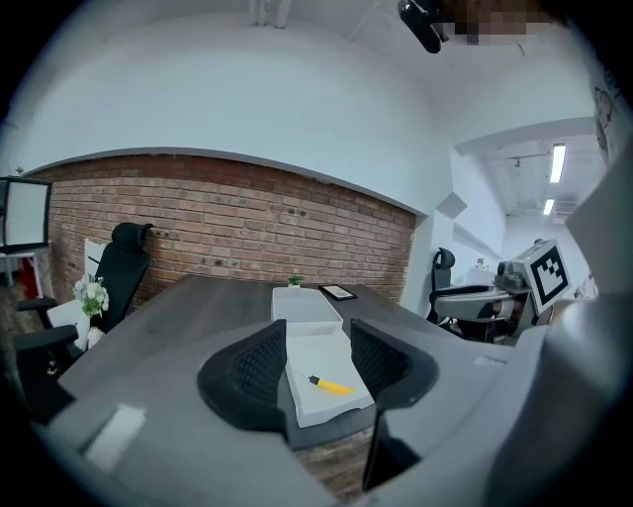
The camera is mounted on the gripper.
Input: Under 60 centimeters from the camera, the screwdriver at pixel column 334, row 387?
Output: Yep.
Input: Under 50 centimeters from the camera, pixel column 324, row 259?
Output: Nope.
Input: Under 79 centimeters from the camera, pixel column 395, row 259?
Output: Nope.
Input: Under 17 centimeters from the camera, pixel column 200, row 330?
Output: Nope.
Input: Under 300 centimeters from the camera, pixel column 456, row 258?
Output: Yep.
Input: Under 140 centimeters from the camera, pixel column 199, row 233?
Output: Yep.
